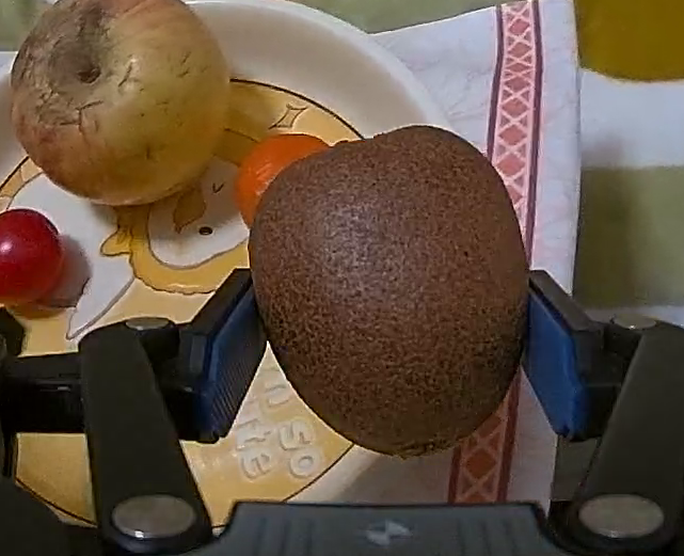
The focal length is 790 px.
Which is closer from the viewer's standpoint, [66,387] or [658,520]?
[658,520]

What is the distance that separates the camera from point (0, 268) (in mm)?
241

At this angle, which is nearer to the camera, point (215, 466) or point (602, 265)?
point (215, 466)

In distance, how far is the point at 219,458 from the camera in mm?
231

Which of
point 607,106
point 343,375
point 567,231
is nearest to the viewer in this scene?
point 343,375

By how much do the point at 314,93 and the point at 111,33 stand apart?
0.248 ft

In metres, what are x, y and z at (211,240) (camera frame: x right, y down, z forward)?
(-0.043, -0.012, 0.261)

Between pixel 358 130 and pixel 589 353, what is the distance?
0.545 ft

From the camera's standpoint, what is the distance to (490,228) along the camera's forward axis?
0.133m

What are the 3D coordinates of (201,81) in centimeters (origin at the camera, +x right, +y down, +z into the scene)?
(-4.2, -5.7, 23.0)

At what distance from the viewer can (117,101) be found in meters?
0.221

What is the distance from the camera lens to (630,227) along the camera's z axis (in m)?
0.386

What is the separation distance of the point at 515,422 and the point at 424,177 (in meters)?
0.107

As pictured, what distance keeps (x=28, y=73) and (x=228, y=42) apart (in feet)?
0.250

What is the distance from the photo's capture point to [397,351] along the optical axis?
0.423ft

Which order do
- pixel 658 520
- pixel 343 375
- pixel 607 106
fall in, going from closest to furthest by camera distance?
pixel 658 520 < pixel 343 375 < pixel 607 106

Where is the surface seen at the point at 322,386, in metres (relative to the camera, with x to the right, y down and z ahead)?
(-0.003, 0.019, 0.137)

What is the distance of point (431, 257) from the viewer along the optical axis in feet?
0.422

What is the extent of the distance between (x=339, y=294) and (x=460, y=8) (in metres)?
0.367

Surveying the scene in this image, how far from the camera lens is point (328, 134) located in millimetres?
266

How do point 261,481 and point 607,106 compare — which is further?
point 607,106

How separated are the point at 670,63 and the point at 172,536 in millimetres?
387

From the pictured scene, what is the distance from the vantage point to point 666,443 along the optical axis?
0.072 metres
